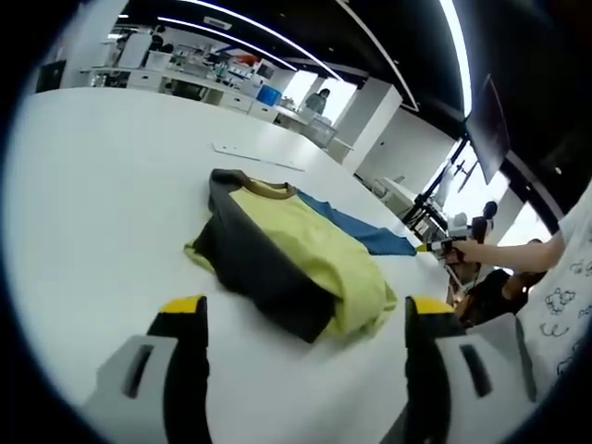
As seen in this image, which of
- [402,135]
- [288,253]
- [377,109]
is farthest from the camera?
[402,135]

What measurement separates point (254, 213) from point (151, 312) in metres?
0.207

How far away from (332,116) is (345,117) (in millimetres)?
1081

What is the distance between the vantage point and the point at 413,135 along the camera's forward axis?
168.52 inches

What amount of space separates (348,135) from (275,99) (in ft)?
7.767

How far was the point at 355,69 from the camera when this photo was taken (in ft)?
12.987

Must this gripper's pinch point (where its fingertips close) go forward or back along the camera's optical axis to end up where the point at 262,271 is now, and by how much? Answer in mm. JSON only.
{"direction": "forward", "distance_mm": 54}

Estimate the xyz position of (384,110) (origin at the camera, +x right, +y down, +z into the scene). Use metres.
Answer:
(1.889, -2.529, 3.856)

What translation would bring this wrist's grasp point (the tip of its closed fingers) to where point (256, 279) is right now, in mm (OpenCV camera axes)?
(-43, 9, 52)

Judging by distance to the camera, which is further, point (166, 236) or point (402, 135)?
point (402, 135)

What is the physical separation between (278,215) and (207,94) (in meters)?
2.910

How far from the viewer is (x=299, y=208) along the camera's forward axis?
0.380 m

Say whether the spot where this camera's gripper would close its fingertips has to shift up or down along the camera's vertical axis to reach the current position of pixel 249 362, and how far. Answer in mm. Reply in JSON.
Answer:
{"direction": "down", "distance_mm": 74}

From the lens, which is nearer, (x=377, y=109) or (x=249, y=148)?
(x=249, y=148)

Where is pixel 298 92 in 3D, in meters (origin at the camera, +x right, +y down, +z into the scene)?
(-0.230, -4.480, 5.963)

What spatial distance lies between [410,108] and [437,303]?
231.45 inches

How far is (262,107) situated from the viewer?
215.3 centimetres

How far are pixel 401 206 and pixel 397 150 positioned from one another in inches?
118.50

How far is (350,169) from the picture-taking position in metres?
4.633

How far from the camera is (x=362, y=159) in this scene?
464.3 centimetres

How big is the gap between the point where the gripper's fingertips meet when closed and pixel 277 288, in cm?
5.3

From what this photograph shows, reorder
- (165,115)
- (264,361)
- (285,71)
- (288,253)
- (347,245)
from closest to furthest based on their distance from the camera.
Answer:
(264,361), (288,253), (347,245), (165,115), (285,71)

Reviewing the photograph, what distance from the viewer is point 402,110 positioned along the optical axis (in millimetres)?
4407

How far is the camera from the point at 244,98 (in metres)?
1.950

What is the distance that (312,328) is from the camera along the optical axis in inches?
6.43

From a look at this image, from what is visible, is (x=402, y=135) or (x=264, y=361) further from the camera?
(x=402, y=135)

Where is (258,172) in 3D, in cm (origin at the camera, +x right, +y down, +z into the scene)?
(-10.5, -10.2, 43.0)
